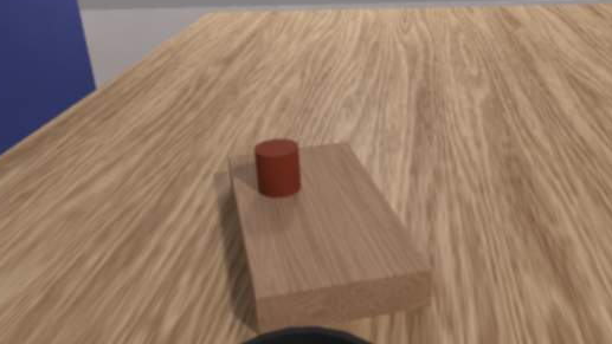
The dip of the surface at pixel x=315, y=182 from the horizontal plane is 0°.
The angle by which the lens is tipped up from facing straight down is 64°.
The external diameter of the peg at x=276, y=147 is 2.6 centimetres.
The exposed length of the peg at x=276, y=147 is 2.7 centimetres.
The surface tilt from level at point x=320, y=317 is 90°.
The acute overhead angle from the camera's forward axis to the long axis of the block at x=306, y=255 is 10°.
